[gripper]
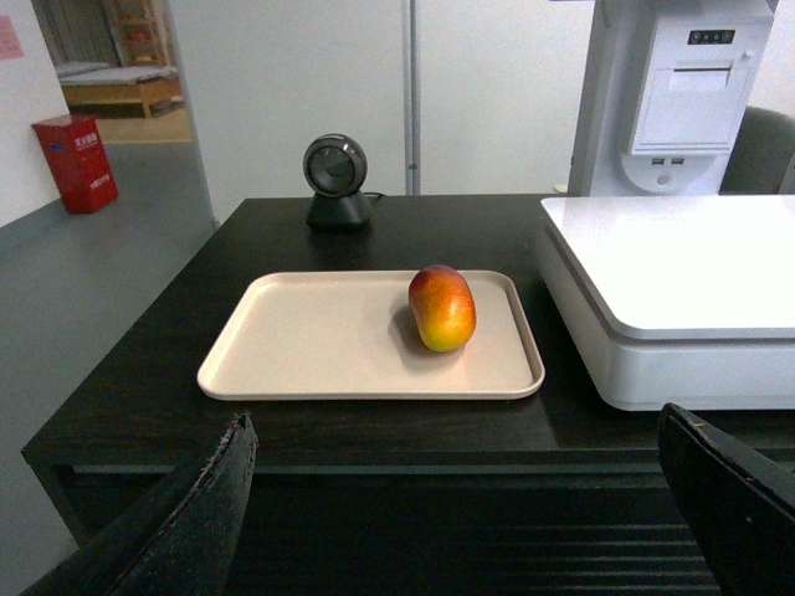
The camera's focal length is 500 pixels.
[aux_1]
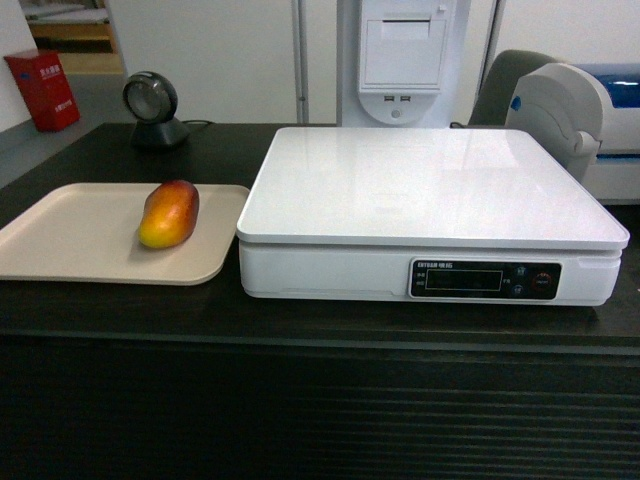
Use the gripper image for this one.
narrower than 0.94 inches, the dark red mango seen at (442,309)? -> No
